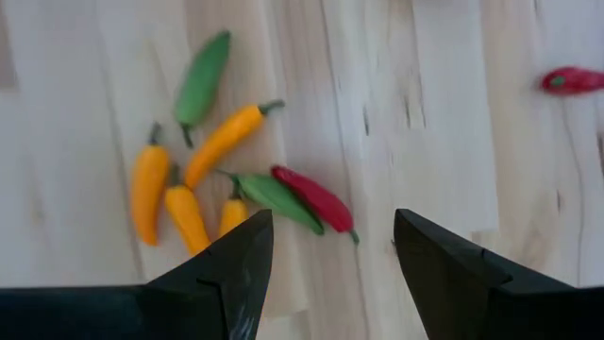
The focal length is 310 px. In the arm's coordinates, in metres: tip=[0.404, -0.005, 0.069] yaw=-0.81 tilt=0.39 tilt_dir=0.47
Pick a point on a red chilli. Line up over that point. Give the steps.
Red chilli: pixel (324, 202)
Where the gripper would land: (311, 206)
Gap right in the picture: about 0.008 m
Gap up in the picture: about 0.002 m
Picture right, in the arm's axes = (cos(yaw), sin(yaw)) = (cos(-0.81), sin(-0.81)) = (0.689, -0.724)
Picture up, in the arm's axes = (-sin(yaw), cos(yaw)) = (0.724, 0.689)
Move = gap right * picture right + gap up * picture up = 0.008 * (0.689, -0.724) + 0.002 * (0.724, 0.689) = (0.007, -0.004) m
Goal = tip + move = (0.404, -0.005) + (0.007, -0.004) = (0.411, -0.009) m
Length of the move = sqrt(0.007^2 + (-0.004)^2) = 0.008 m
Lined up already (within 0.02 m)? 0.008 < 0.02, so yes
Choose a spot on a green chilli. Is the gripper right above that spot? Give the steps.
Green chilli: pixel (195, 99)
Where the gripper would land: (311, 206)
Gap right in the picture: about -0.061 m
Gap up in the picture: about 0.057 m
Picture right, in the arm's axes = (cos(yaw), sin(yaw)) = (cos(-0.81), sin(-0.81)) = (0.689, -0.724)
Picture up, in the arm's axes = (-sin(yaw), cos(yaw)) = (0.724, 0.689)
Move = gap right * picture right + gap up * picture up = -0.061 * (0.689, -0.724) + 0.057 * (0.724, 0.689) = (-0.001, 0.083) m
Goal = tip + move = (0.404, -0.005) + (-0.001, 0.083) = (0.403, 0.078) m
Length of the move = sqrt((-0.001)^2 + 0.083^2) = 0.083 m
Lined up (within 0.02 m)? 0.083 >= 0.02, so no
